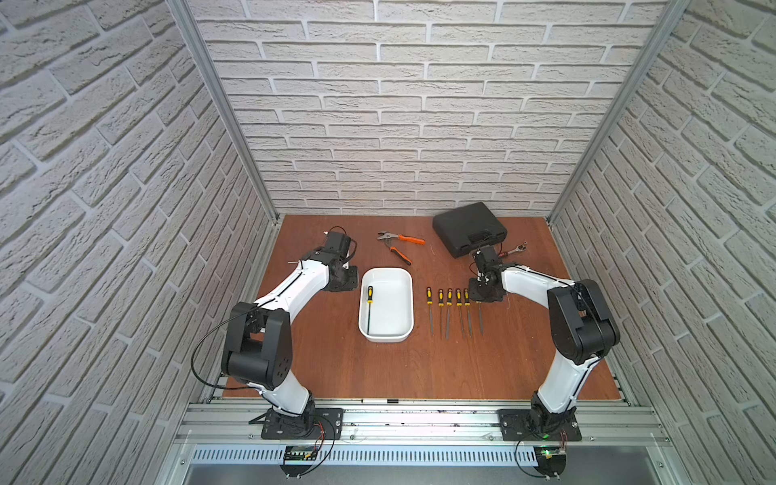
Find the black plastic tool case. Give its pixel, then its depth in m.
(462, 230), 1.127 m
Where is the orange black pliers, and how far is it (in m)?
(387, 236), 1.150 m
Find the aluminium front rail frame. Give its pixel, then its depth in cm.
(429, 422), 77.4 cm
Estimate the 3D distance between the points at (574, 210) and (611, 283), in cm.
32.9
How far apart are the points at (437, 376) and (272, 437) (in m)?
0.452
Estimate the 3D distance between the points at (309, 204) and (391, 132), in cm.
47.7
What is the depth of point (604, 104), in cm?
90.9
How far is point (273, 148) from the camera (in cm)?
102.9
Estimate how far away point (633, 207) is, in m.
0.842
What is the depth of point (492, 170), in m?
1.101
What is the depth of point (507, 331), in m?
0.923
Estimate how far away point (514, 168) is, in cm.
109.1
